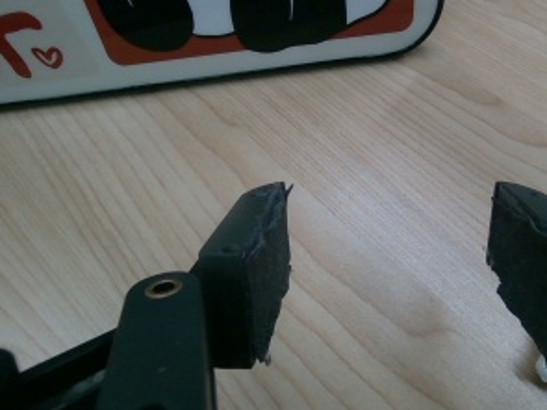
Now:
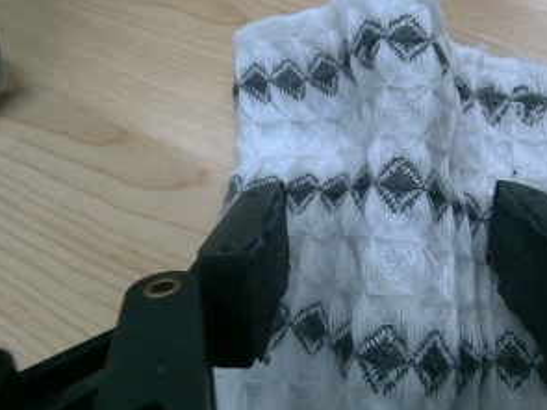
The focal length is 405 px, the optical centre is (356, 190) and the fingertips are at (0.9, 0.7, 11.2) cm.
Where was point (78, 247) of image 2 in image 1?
[469, 165]
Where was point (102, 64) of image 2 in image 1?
[479, 50]
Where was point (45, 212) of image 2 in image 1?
[444, 136]
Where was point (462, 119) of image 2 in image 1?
out of view
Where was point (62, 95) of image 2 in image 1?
[451, 64]
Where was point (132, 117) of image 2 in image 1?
[504, 92]
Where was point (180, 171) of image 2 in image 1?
[541, 136]
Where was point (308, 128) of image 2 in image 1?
out of view
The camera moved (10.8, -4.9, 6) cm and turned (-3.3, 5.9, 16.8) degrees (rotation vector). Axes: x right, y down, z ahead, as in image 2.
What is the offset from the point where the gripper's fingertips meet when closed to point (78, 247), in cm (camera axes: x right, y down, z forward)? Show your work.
In image 1: (469, 165)
Lens distortion: small
Without the rotation = (469, 165) rotated by (3.3, -5.9, -16.8) degrees = (411, 117)
Parallax in x = 411 - 78 = 333 px
Pixels from centre = 411 - 356 = 55 px
Depth = (focal length * move right - pixels from centre * move ahead) / parallax = (405 * 10.8 - 55 * 6) / 333 = (4374 - 330) / 333 = 4044 / 333 = 12.1 cm
Right of the camera = (x - centre x) * depth / focal length = (78 - 356) * 12.1 / 405 = -8.3 cm
Down from the camera = (y - centre y) * depth / focal length = (247 - 190) * 12.1 / 405 = 1.7 cm
From the fingertips = (right, down, depth) - fingertips = (-8.3, 1.7, 12.1) - (0.9, 0.7, 11.2) = (-9.2, 1.0, 0.9) cm
Between the fingers? no
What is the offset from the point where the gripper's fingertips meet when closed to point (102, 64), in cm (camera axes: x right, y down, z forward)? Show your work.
In image 1: (479, 50)
Lens distortion: small
Without the rotation = (479, 50) rotated by (3.3, -5.9, -16.8) degrees = (389, 3)
Parallax in x = 389 - 102 = 287 px
Pixels from centre = 389 - 356 = 33 px
Depth = (focal length * move right - pixels from centre * move ahead) / parallax = (405 * 10.8 - 33 * 6) / 287 = (4374 - 198) / 287 = 4176 / 287 = 14.6 cm
Right of the camera = (x - centre x) * depth / focal length = (102 - 356) * 14.6 / 405 = -9.2 cm
Down from the camera = (y - centre y) * depth / focal length = (64 - 190) * 14.6 / 405 = -4.5 cm
From the fingertips = (right, down, depth) - fingertips = (-9.2, -4.5, 14.6) - (0.9, 0.7, 11.2) = (-10.1, -5.2, 3.4) cm
Between the fingers? no
